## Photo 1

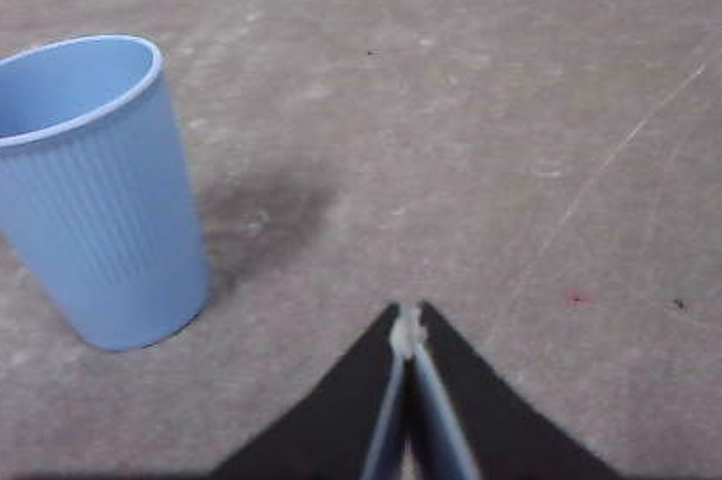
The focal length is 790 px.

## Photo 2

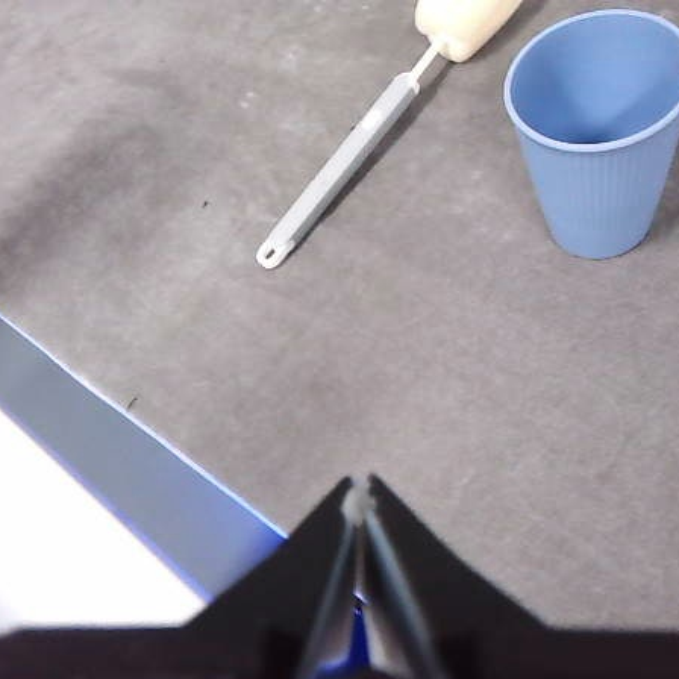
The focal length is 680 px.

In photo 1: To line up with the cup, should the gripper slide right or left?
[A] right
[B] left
B
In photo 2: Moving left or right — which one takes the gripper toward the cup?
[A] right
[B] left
A
